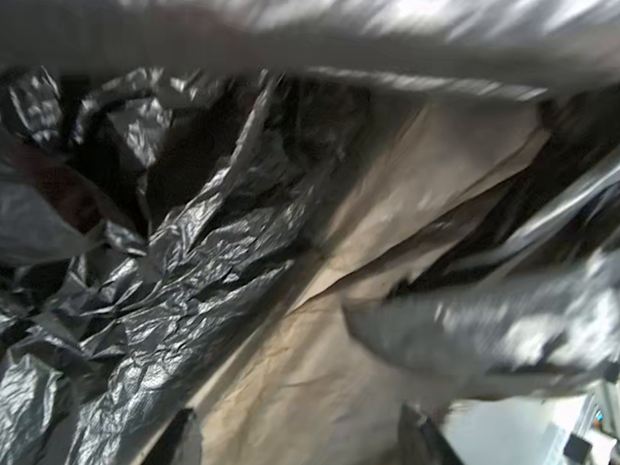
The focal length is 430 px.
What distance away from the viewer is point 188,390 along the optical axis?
0.200m

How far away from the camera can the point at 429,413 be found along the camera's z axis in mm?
333

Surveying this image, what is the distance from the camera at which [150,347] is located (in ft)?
0.606

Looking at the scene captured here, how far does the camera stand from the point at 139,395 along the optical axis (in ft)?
0.609

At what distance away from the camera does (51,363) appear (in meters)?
0.161

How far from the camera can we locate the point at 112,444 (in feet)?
0.598

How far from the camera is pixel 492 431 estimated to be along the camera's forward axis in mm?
419

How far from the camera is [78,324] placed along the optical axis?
16.3 cm

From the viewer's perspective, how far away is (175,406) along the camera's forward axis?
0.197 metres

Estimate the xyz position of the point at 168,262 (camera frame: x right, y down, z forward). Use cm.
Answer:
(-5.9, 1.1, 18.1)
